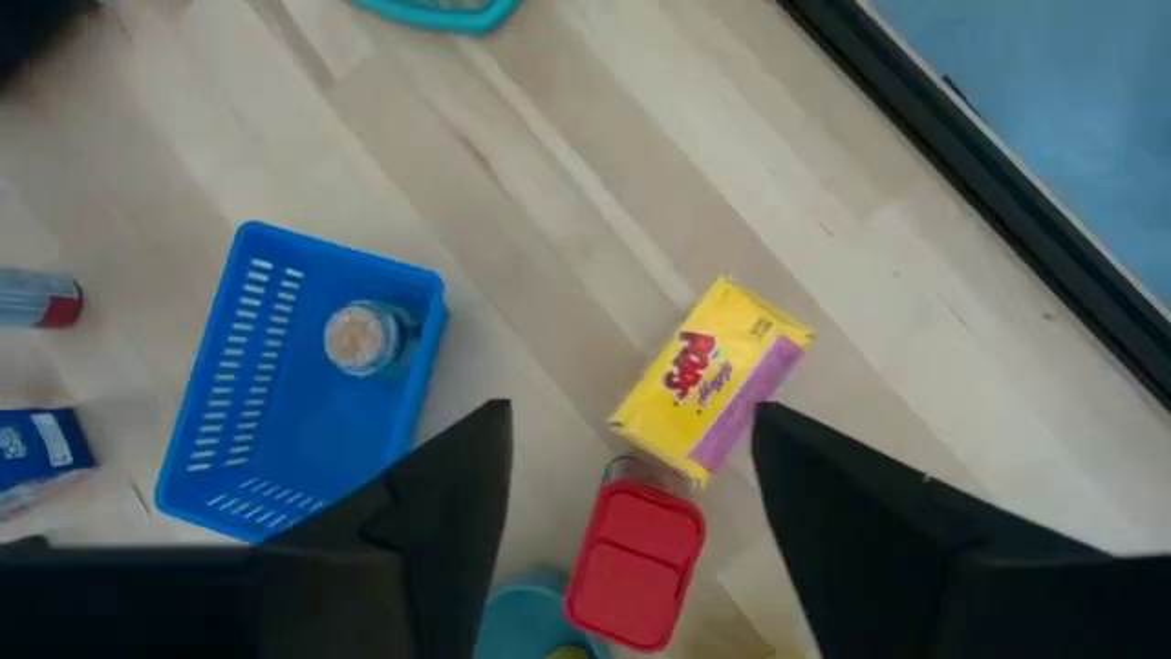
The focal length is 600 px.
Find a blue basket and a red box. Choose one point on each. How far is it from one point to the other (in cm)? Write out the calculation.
Blue basket: pixel (290, 429), depth ≈ 35.0 cm
Red box: pixel (644, 537), depth ≈ 25.1 cm
Offset in the image plane ≈ 20.1 cm
Depth offset = 35.0 - 25.1 = 9.9 cm
Distance = √(offset in the image plane² + depth offset²) = √(20.1² + 9.9²) = 22.4 cm
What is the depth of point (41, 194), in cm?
37.5
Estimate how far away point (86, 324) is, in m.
0.367
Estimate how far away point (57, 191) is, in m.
0.375
